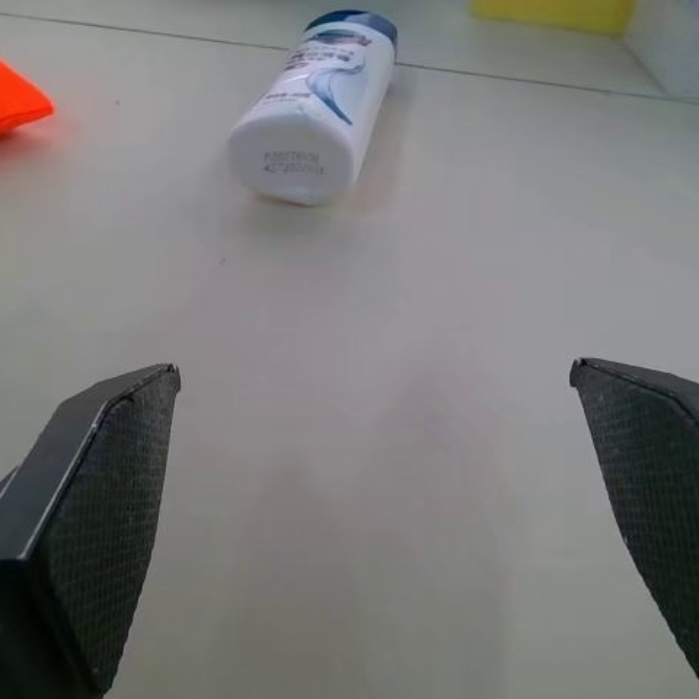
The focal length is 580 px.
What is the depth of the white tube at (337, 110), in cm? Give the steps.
True span ≈ 4.2 cm
Endpoints: (269, 87), (375, 123)
Apparent span = √((375 − 269)² + (123 − 87)²) = 112 px
Distance from the camera = focal length × true span / apparent span = 580 × 4.2 / 112 = 21.8 cm
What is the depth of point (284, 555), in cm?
11.2
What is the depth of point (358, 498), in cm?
12.5
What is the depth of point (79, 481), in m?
0.064
